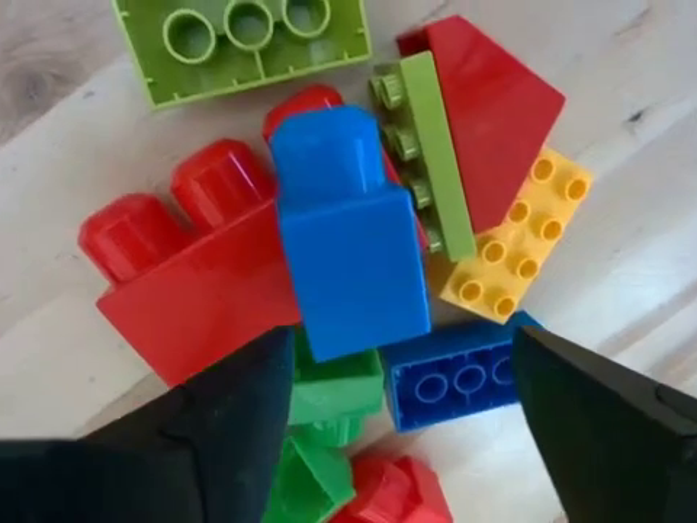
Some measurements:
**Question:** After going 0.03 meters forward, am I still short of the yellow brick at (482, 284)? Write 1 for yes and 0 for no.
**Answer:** 1

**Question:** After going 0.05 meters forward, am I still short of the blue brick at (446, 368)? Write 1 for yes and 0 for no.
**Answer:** 1

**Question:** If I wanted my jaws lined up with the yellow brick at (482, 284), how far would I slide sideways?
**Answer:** 3.2 centimeters to the right.

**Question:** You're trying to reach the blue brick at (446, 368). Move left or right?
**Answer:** Right.

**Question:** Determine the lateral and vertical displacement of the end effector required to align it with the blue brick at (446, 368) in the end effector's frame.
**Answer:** 2.1 centimeters to the right / 4.6 centimeters down.

